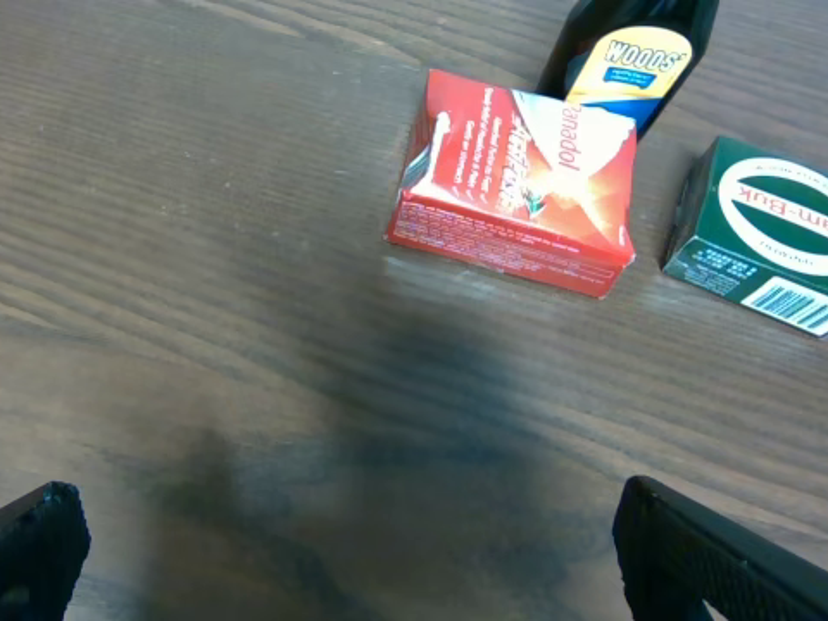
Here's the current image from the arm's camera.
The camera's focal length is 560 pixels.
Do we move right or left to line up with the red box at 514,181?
right
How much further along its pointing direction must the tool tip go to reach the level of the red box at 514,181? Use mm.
130
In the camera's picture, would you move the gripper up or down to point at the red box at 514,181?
up
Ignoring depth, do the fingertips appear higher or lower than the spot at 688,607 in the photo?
higher
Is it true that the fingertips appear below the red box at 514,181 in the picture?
yes
